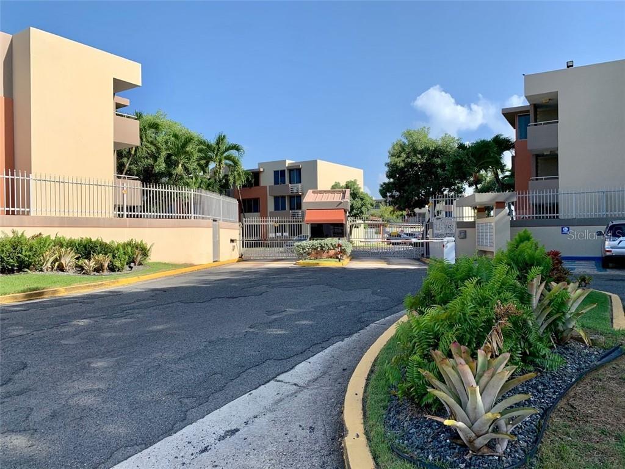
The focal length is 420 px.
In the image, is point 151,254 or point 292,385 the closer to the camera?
point 292,385

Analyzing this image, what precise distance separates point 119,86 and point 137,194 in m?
7.92

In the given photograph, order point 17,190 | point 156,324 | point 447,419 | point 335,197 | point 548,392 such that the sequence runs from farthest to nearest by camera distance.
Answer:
point 335,197, point 17,190, point 156,324, point 548,392, point 447,419

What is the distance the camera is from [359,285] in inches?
452

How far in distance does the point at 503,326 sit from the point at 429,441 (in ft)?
4.01

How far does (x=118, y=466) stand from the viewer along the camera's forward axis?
3.05m

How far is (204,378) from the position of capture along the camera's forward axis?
15.4 ft

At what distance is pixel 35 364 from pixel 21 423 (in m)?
1.63

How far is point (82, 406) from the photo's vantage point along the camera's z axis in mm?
3986

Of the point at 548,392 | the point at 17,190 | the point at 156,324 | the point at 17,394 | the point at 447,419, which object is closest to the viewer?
the point at 447,419

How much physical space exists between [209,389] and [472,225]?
1780 centimetres

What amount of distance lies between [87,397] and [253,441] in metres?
1.93

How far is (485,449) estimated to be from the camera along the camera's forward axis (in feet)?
9.08

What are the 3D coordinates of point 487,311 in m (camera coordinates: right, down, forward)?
(1.55, 0.68, 3.69)

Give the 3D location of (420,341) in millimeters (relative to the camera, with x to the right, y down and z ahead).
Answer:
(933, 923, 3623)

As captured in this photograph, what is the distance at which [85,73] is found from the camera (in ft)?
64.7

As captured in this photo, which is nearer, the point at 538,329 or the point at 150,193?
the point at 538,329

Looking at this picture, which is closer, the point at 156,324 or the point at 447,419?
the point at 447,419

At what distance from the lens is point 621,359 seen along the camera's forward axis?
4223 millimetres

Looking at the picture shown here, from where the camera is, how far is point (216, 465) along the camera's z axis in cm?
307

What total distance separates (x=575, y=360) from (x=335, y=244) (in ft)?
52.8

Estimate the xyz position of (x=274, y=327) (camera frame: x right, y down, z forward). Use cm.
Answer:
(-62, 152, 684)

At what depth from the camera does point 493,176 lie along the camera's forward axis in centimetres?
3478
